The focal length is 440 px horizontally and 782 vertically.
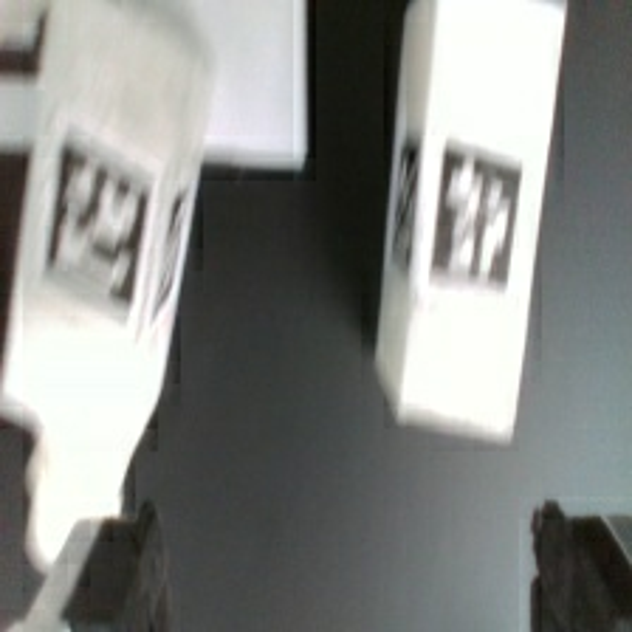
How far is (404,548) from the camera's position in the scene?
6.19 inches

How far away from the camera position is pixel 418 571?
159 millimetres

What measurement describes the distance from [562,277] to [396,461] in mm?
65

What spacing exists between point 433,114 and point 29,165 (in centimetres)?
11.5

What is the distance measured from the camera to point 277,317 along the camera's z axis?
0.143m

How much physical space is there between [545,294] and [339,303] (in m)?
0.070

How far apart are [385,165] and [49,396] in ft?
0.332

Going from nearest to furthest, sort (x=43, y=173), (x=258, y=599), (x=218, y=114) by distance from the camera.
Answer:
(x=43, y=173), (x=218, y=114), (x=258, y=599)

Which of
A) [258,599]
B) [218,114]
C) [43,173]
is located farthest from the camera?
[258,599]

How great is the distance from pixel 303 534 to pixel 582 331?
10.3 centimetres

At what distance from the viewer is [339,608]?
0.518ft

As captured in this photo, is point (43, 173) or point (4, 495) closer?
point (43, 173)

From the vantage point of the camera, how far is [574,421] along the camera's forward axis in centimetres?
15.7

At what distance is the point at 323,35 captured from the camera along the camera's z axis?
0.437ft

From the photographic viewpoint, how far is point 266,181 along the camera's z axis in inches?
5.43

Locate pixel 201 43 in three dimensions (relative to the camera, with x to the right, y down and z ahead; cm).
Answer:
(-3.4, -4.3, 12.9)

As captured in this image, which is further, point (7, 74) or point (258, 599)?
point (258, 599)

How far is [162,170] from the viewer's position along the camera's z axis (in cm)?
11.4

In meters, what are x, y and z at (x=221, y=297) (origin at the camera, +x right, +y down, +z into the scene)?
(-0.031, -0.002, 0.141)

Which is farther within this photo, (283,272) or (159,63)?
(283,272)

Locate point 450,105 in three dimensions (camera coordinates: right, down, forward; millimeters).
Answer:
(34, -30, 116)

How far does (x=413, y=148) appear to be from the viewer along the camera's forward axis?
124 mm

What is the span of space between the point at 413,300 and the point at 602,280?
7.6 centimetres
